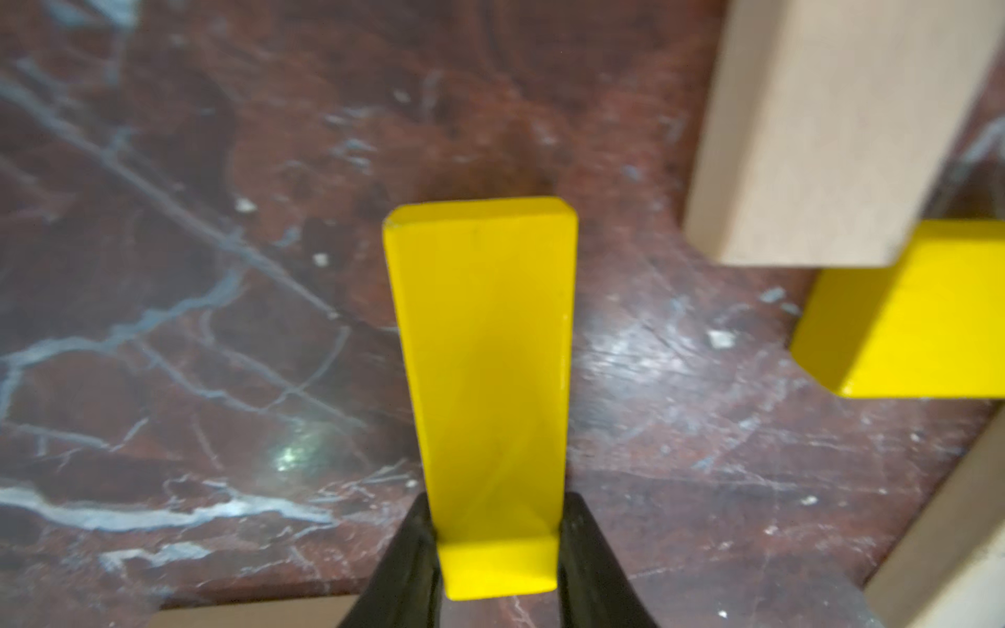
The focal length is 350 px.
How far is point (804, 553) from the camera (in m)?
0.113
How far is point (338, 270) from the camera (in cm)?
7.2
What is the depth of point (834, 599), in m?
0.125
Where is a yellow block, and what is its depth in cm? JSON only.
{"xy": [479, 258], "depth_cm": 5.4}
